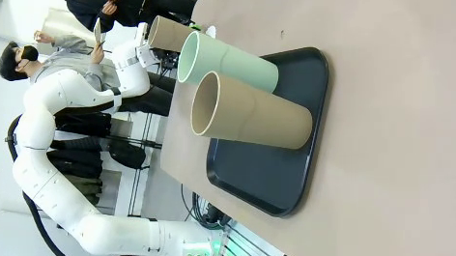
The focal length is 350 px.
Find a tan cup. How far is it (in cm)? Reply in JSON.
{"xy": [233, 110], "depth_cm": 42.3}
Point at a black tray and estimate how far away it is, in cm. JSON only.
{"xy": [265, 175], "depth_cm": 58.6}
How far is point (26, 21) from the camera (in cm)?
341.0
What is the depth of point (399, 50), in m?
0.361
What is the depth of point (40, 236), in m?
3.903
